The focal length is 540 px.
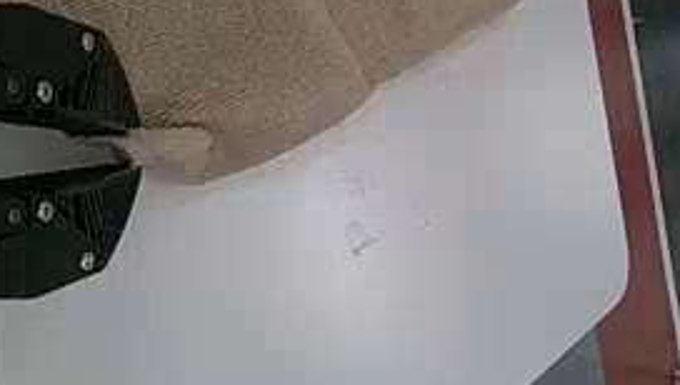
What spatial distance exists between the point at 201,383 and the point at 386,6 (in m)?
0.208

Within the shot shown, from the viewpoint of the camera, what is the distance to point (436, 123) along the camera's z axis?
1.085ft

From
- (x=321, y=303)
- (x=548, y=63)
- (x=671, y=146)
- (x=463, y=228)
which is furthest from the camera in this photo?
(x=671, y=146)

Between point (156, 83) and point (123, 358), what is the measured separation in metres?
0.107

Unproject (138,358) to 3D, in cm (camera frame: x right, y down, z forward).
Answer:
(-7.8, 6.4, 21.2)

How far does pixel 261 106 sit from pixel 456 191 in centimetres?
15.6

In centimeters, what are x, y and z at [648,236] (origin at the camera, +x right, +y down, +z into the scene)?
(151.4, 21.0, 272.2)

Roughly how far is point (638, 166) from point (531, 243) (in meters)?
2.644

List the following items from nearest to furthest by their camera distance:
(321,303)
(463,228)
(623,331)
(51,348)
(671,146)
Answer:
(51,348), (321,303), (463,228), (623,331), (671,146)

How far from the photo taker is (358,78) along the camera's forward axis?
264 millimetres

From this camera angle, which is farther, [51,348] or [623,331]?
[623,331]

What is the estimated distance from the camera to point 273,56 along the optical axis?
0.777ft

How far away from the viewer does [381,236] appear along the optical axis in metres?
0.298

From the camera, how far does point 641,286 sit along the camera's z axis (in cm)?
264.4

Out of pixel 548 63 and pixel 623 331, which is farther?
pixel 623 331

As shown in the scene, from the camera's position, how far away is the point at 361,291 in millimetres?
287

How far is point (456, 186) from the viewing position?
341mm

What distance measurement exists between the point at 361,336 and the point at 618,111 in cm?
265.1

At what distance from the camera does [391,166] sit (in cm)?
30.4

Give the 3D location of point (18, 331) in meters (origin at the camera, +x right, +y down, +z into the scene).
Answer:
(-0.110, 0.047, 0.186)

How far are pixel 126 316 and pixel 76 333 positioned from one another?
0.060ft

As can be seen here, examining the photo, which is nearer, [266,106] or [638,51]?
[266,106]

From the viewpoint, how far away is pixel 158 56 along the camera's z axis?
0.211 m
